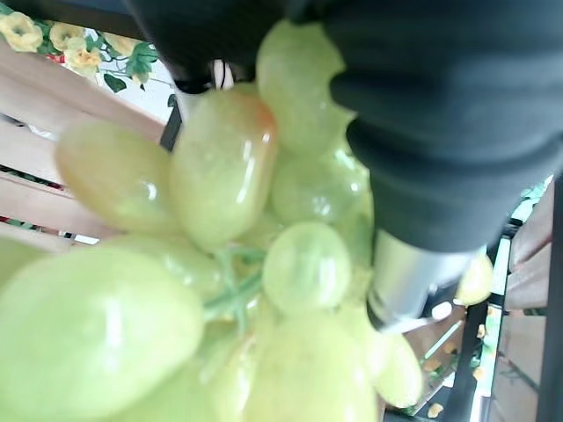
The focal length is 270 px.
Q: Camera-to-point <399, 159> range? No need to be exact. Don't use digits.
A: Two inches
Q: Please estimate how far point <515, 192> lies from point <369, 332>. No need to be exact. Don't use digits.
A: Two inches
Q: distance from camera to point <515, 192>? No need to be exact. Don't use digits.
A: Two inches
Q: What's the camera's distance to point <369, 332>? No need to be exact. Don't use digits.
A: Four inches
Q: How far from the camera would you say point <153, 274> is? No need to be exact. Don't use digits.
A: Three inches
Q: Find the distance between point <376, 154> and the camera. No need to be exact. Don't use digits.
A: Two inches
